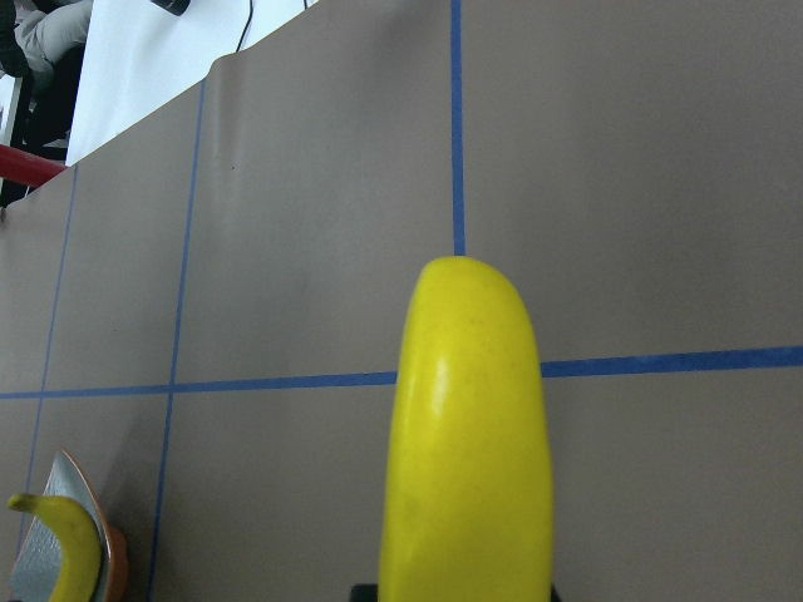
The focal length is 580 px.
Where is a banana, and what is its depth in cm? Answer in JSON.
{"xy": [467, 533], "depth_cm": 12.0}
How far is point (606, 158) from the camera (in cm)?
36.7
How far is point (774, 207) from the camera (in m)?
0.302
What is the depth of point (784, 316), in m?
0.290
